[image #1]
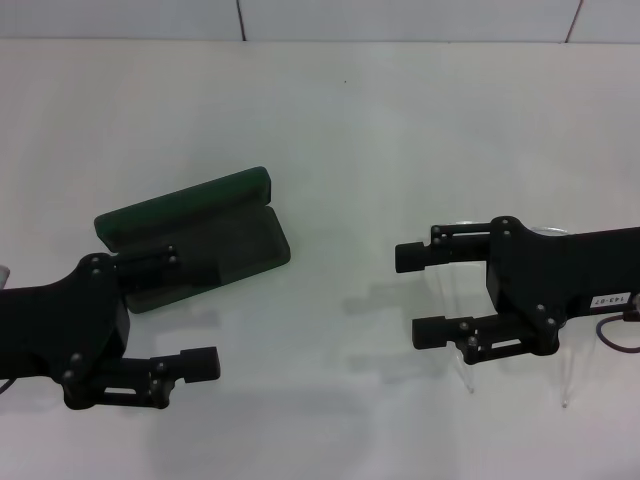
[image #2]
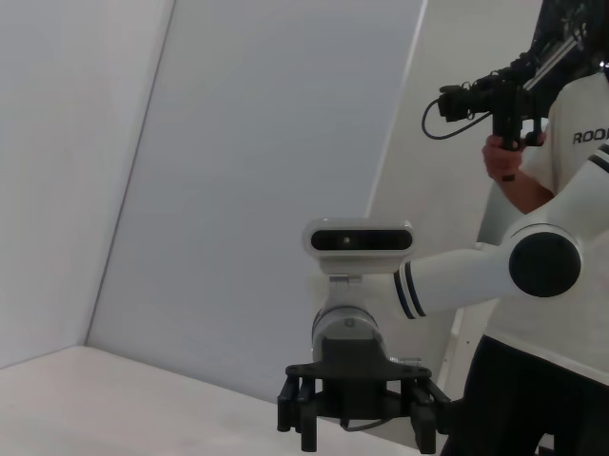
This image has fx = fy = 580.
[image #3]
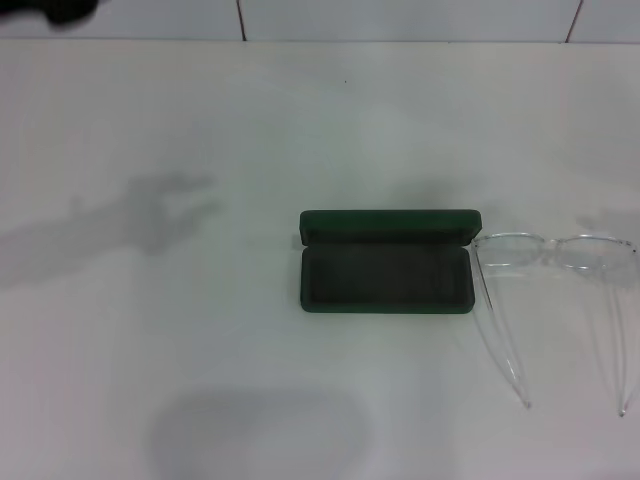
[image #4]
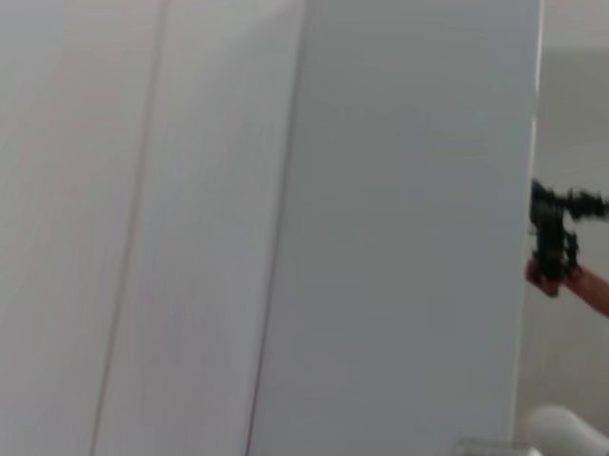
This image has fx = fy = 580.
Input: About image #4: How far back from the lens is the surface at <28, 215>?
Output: 1.6 feet.
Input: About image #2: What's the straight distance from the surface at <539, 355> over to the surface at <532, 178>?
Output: 1.2 feet.
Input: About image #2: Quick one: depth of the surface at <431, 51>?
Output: 6.5 feet.
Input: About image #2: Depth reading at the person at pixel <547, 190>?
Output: 4.0 feet.
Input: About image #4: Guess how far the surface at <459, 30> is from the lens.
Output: 3.1 feet.
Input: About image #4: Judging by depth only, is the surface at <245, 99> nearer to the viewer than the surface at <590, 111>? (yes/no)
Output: Yes.
